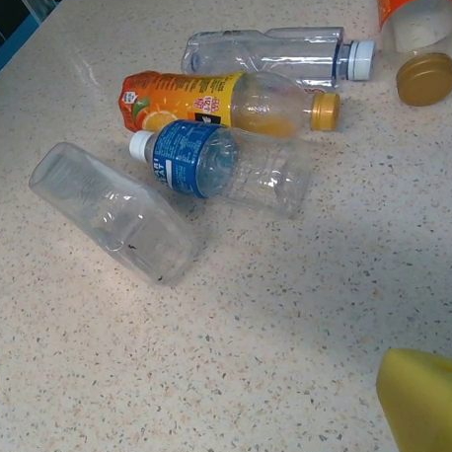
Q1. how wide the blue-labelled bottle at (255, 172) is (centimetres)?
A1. 5.5 cm

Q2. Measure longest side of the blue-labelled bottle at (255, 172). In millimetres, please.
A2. 163 mm

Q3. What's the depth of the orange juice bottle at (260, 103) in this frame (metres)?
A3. 0.322 m

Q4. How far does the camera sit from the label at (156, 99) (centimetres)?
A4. 36.2 cm

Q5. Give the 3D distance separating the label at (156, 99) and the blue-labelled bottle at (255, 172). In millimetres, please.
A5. 139 mm

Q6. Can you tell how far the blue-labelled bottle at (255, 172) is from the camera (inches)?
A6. 10.9 in

